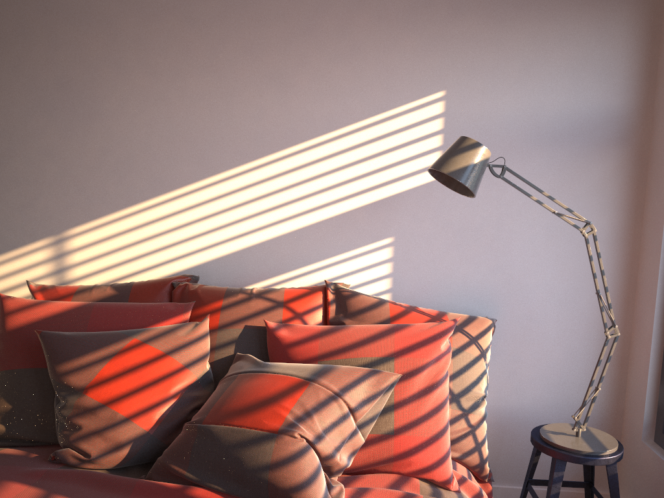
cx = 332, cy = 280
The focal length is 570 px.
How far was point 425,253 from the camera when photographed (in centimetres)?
259

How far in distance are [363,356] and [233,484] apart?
644 mm

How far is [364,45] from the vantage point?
250cm

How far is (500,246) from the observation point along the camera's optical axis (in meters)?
2.56

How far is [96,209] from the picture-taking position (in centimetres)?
269

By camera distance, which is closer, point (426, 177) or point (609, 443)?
point (609, 443)

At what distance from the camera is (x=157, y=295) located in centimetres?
247

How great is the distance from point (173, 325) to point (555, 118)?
181cm

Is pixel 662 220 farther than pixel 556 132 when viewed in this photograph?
No

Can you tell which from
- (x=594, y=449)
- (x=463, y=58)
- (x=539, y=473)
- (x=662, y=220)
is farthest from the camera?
(x=539, y=473)

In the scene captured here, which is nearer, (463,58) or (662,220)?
(662,220)

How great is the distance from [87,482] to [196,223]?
1307 millimetres

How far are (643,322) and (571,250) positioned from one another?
16.6 inches

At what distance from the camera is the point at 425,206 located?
8.41ft

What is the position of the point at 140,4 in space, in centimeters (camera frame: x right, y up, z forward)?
(-85, 123, 256)

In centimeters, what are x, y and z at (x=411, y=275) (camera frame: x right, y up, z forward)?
(36, 2, 261)

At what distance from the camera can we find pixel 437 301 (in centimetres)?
261

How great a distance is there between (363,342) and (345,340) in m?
0.07

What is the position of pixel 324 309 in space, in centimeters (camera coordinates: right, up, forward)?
(-3, -12, 241)

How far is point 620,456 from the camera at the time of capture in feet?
6.94

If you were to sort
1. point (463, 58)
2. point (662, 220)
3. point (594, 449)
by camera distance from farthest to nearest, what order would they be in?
1. point (463, 58)
2. point (662, 220)
3. point (594, 449)

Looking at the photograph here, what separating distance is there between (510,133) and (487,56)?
34 centimetres

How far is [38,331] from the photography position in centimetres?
202
